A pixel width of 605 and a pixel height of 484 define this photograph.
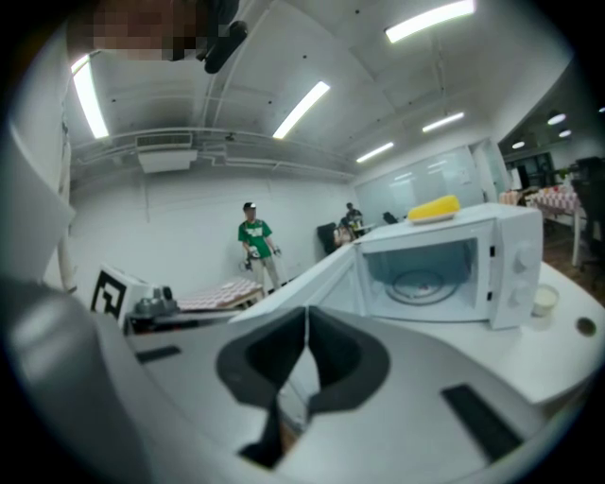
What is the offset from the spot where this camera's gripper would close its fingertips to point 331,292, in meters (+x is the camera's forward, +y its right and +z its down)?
(0.190, 0.062, 0.067)

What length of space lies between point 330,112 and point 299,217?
2873 millimetres

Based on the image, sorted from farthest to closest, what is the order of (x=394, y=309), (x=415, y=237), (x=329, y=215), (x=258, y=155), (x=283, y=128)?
(x=329, y=215)
(x=258, y=155)
(x=283, y=128)
(x=394, y=309)
(x=415, y=237)

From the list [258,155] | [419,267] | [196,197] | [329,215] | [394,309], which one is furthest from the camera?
[329,215]

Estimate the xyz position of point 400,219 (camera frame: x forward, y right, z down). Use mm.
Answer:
(4514, 3362, -638)

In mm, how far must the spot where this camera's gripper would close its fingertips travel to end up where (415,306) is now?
402

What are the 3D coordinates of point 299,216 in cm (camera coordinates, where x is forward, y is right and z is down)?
(384.6, -18.2, -59.4)

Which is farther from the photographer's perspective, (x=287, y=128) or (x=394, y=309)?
(x=287, y=128)

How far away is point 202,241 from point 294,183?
9.156 feet

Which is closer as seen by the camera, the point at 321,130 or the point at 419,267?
the point at 419,267

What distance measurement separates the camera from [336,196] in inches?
199.54

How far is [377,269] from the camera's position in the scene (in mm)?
510

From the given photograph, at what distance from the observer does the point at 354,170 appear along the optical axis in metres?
5.527

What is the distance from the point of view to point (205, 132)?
6.587ft

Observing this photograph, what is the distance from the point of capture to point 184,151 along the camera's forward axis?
5.550 ft

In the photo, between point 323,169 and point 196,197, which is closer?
point 196,197

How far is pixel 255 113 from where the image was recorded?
7.509 ft

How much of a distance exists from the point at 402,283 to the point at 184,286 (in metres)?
3.055

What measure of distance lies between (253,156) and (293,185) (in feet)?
4.427

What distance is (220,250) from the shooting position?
2537 millimetres

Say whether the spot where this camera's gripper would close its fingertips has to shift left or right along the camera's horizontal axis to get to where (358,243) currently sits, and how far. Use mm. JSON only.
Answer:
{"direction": "right", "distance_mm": 151}

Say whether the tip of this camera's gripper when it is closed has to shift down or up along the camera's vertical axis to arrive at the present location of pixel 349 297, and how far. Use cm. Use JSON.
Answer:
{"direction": "down", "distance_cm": 10.1}

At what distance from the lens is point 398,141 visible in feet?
12.944

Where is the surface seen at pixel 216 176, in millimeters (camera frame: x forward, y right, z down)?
(2654, -1927, -1332)

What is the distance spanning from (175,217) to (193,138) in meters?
1.483

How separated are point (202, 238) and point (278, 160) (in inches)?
101.28

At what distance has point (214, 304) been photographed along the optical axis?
0.904 m
